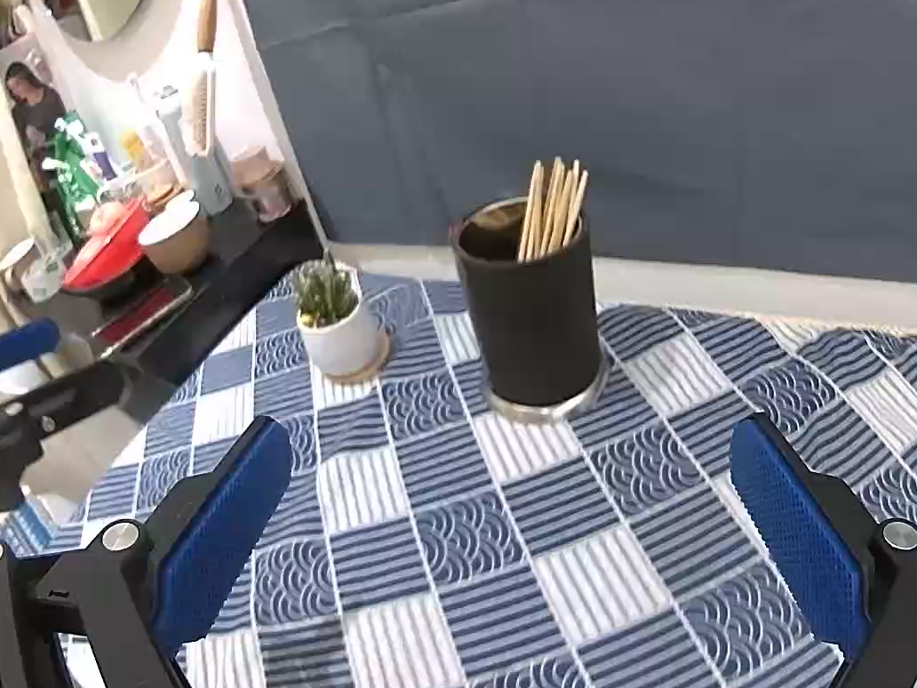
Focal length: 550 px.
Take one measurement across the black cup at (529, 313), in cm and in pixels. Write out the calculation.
Physical span ≈ 18.5 cm
Opposite edges: (516, 200), (541, 415)
Span in pixels = sqrt((541 - 516)^2 + (415 - 200)^2) = 216 px
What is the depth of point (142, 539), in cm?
6.7
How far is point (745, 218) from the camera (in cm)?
52.2
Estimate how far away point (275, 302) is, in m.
0.688
